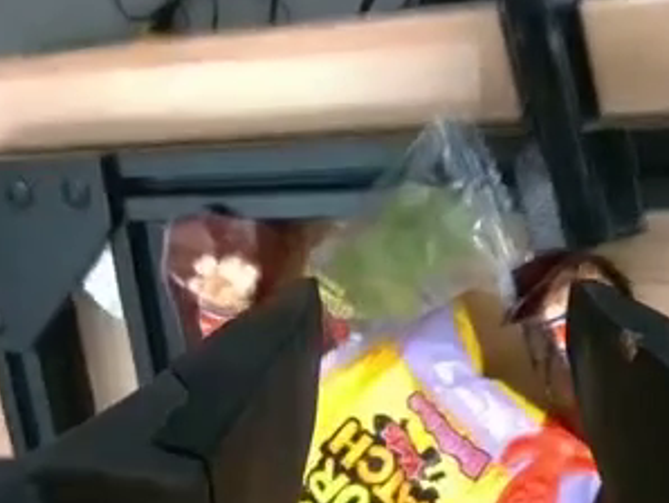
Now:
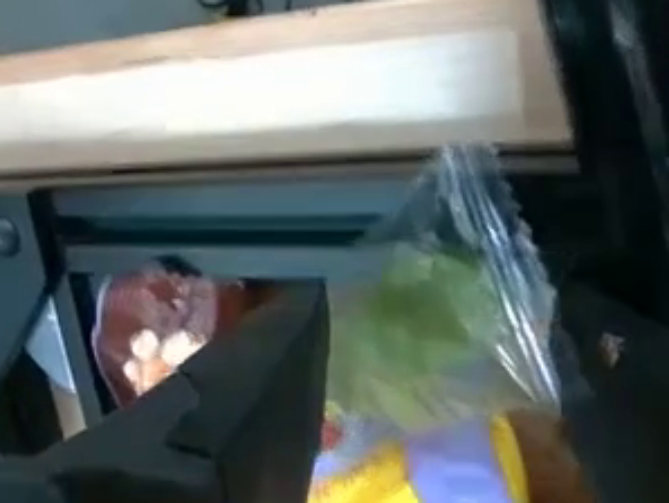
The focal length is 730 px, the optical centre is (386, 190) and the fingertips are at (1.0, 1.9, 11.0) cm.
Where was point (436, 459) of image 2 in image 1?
[420, 341]
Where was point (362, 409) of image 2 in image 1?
[368, 309]
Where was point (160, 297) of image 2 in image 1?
[214, 232]
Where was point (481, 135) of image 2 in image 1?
[449, 114]
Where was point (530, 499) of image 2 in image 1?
[484, 364]
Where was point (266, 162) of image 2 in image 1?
[283, 134]
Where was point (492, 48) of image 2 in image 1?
[459, 56]
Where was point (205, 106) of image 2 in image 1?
[239, 93]
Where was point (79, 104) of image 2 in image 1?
[122, 93]
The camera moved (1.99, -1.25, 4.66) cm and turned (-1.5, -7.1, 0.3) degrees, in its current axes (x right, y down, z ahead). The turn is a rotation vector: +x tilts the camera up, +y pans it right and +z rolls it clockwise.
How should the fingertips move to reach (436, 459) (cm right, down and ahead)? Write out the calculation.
Match in image 1: (420, 341)
Lens distortion: small
With the camera's turn undone = (420, 341) rotated by (1.5, 7.1, -0.3) degrees = (512, 323)
Shift in y = 323 - 459 = -136 px
Pixels from centre = 323 - 190 = 133 px
Depth = (focal length * move down - pixels from centre * move ahead) / shift = (730 * (-1.25) - 133 * 4.66) / (-136) = (-912.5 - 619.78) / (-136) = -1532.28 / (-136) = 11.3 cm
Right of the camera = (x - centre x) * depth / focal length = (436 - 386) * 11.3 / 730 = 0.8 cm
Down from the camera = (y - centre y) * depth / focal length = (459 - 190) * 11.3 / 730 = 4.2 cm
Offset = (right, down, depth) - fingertips = (0.8, 4.2, 11.3) - (1.0, 1.9, 11.0) = (-0.2, 2.3, 0.3) cm
Would the fingertips close on that exact spot? no
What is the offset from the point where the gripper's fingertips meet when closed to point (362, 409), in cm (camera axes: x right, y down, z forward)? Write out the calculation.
Match in image 1: (368, 309)
Lens distortion: small
With the camera's turn undone = (368, 309) rotated by (1.5, 7.1, -0.3) degrees = (459, 290)
Shift in y = 290 - 409 = -119 px
Pixels from centre = 290 - 190 = 100 px
Depth = (focal length * move down - pixels from centre * move ahead) / shift = (730 * (-1.25) - 100 * 4.66) / (-119) = (-912.5 - 466) / (-119) = -1378.5 / (-119) = 11.6 cm
Right of the camera = (x - centre x) * depth / focal length = (362 - 386) * 11.6 / 730 = -0.4 cm
Down from the camera = (y - centre y) * depth / focal length = (409 - 190) * 11.6 / 730 = 3.5 cm
Offset = (right, down, depth) - fingertips = (-0.4, 3.5, 11.6) - (1.0, 1.9, 11.0) = (-1.4, 1.6, 0.6) cm
Would the fingertips close on that exact spot? maybe
